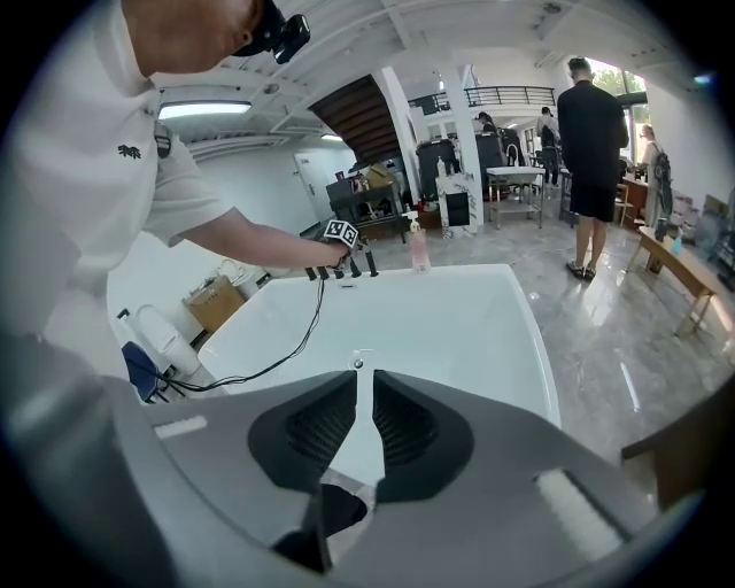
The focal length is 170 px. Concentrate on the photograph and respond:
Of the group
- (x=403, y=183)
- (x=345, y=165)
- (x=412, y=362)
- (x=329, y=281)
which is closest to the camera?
(x=412, y=362)

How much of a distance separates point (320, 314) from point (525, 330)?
2.475ft

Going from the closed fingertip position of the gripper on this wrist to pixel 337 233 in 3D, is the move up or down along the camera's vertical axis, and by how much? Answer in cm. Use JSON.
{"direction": "up", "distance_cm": 22.1}

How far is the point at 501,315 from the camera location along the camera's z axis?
45.4 centimetres

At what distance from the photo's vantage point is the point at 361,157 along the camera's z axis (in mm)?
3892

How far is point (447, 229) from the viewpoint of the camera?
2124mm

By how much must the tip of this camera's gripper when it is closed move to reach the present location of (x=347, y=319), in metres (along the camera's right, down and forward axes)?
(-0.072, 0.076, 0.586)

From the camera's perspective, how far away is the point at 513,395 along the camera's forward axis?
27.3 centimetres

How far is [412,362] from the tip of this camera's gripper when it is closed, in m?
0.418

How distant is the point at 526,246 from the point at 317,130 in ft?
15.904

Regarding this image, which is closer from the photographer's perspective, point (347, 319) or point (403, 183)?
point (347, 319)

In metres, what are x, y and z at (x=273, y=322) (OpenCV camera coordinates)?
(-0.484, 0.178, 0.832)

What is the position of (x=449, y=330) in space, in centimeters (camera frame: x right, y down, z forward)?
(25.4, 13.0, 49.8)

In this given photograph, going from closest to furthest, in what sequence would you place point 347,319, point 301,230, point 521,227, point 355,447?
point 355,447
point 347,319
point 521,227
point 301,230

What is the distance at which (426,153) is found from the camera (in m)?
2.132

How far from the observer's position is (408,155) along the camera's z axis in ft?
7.394

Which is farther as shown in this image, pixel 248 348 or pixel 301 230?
pixel 301 230

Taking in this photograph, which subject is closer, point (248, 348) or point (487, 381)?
point (487, 381)

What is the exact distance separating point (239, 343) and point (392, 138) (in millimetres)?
4588

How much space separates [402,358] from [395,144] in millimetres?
4693

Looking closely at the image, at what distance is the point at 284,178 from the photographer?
3373 mm

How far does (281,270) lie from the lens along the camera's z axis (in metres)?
2.956

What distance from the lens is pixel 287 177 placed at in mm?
3453

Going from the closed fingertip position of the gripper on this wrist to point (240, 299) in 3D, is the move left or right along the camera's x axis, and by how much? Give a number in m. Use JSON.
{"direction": "left", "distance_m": 1.657}

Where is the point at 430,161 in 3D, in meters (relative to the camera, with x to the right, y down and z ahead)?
(0.949, -1.906, 2.191)

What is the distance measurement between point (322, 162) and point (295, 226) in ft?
7.834

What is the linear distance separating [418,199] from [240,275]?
10.444 ft
